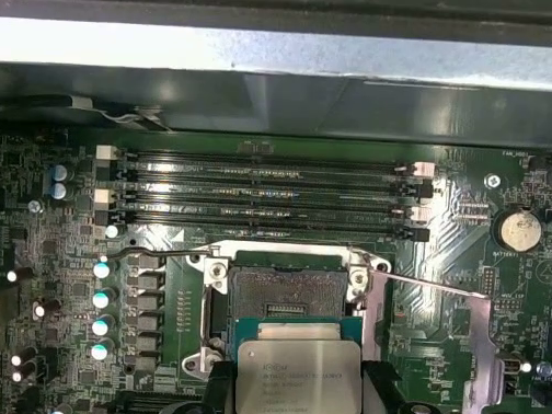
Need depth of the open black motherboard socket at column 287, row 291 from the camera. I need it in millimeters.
217
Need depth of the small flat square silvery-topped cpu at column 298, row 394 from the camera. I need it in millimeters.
148
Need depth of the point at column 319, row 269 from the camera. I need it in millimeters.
217
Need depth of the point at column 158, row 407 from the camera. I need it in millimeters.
221
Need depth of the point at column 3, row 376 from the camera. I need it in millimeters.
217
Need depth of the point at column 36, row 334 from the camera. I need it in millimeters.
222
